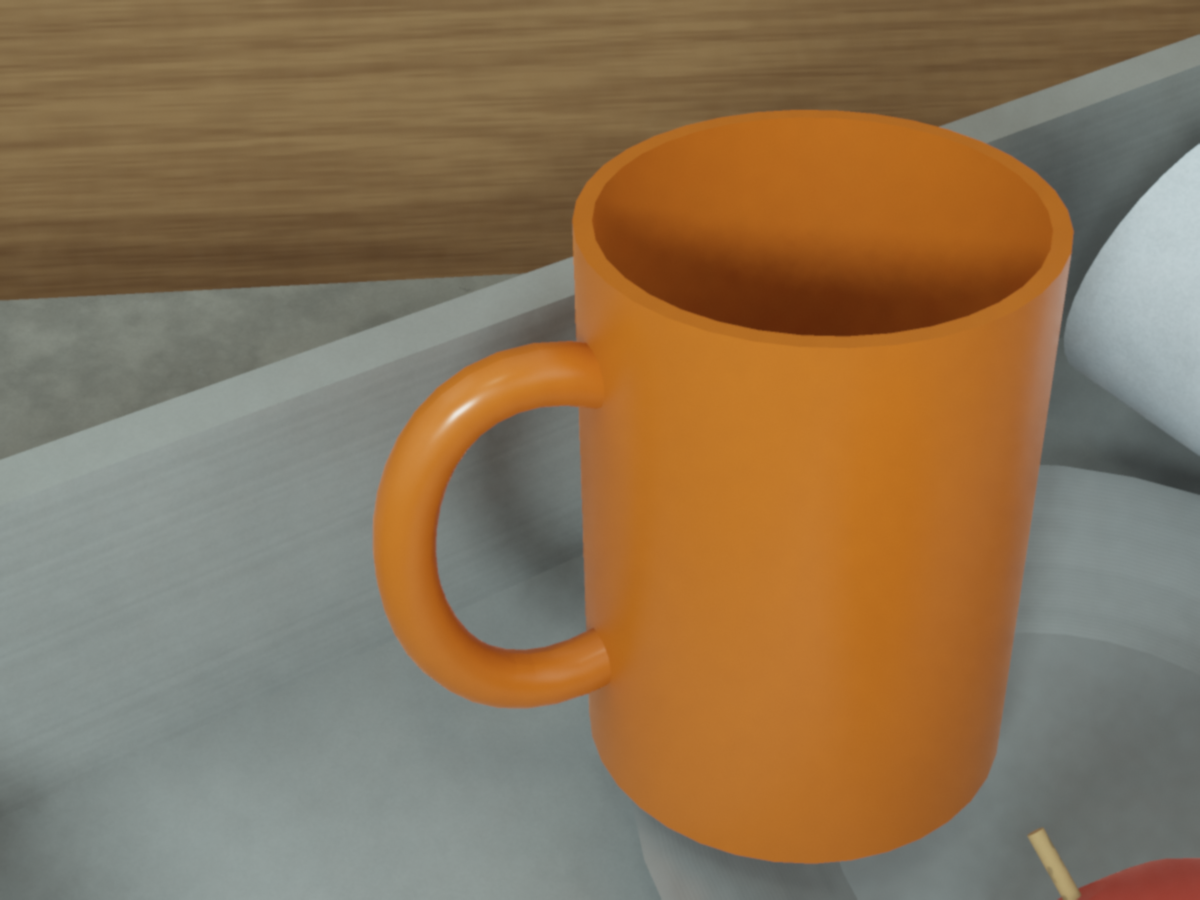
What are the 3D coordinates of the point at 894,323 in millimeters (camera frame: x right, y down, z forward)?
(52, -23, 320)

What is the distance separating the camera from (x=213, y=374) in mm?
440

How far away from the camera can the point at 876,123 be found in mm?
301

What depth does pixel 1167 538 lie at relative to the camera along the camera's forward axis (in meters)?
0.388

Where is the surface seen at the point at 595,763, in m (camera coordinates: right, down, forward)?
(-0.001, 0.061, 0.350)

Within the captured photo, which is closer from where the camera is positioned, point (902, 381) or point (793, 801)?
point (902, 381)

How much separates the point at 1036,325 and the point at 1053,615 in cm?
13.8

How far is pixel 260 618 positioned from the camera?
1.127 ft

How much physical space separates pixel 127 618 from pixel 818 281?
13.8 centimetres

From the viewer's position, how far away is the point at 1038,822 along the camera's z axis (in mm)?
340

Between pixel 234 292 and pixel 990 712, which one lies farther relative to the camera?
pixel 234 292

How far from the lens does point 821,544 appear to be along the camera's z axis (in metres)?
0.264

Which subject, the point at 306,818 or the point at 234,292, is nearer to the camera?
the point at 306,818

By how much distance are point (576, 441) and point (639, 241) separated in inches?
3.06

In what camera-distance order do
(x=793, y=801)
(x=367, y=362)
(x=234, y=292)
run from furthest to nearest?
1. (x=234, y=292)
2. (x=367, y=362)
3. (x=793, y=801)

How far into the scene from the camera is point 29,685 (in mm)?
317

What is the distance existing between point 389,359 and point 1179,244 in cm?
16.5

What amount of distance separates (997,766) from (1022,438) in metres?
0.103

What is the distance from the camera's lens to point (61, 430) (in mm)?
421

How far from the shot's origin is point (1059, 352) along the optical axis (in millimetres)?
462

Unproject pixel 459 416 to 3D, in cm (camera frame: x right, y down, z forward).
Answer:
(-2.1, -0.5, 26.6)

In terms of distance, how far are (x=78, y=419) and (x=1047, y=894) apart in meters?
0.243

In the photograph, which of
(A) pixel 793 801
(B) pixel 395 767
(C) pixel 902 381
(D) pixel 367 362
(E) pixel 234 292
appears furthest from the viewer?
(E) pixel 234 292
